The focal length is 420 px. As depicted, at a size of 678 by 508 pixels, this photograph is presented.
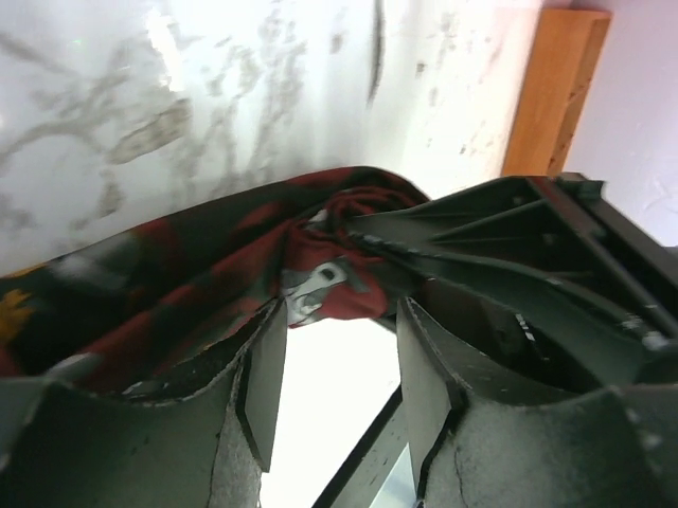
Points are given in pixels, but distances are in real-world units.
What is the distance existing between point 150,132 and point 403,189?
118mm

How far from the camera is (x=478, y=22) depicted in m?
0.283

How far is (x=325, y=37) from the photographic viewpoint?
15.6 centimetres

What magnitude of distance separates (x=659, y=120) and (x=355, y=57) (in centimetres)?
64.0

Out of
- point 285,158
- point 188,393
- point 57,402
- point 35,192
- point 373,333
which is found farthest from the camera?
point 373,333

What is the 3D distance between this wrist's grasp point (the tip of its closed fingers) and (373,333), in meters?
0.164

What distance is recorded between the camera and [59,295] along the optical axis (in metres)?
0.097

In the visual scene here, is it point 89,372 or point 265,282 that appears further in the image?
point 265,282

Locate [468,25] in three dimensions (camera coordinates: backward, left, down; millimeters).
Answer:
(-270, -81, -151)

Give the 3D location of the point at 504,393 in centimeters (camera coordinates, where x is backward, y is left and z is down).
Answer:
(-6.8, -2.6, 2.3)

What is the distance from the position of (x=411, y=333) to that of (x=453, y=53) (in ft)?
0.715

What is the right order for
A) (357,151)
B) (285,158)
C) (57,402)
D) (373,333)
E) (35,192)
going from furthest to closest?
(373,333) → (357,151) → (285,158) → (35,192) → (57,402)

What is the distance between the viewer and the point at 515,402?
0.199 feet

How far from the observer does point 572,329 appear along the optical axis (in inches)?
4.68

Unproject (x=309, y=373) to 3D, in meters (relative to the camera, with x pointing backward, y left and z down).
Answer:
(-0.238, 0.020, 0.067)

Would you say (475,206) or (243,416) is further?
(475,206)

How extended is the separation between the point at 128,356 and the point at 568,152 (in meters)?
0.741

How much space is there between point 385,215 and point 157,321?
3.96 inches

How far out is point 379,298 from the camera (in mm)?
170

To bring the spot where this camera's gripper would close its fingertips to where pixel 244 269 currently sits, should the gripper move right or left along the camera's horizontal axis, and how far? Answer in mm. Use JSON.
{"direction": "left", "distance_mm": 34}

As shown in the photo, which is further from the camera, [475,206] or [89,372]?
[475,206]

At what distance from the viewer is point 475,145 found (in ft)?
1.220

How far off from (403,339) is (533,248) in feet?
0.207

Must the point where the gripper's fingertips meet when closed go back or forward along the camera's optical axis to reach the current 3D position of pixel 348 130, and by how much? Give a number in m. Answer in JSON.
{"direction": "forward", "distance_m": 0.040}

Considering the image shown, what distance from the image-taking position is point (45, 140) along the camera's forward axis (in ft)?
0.293

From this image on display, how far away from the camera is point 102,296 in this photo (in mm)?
105

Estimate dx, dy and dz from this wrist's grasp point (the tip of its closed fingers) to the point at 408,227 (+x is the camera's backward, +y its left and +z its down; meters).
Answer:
(-0.021, -0.028, -0.030)
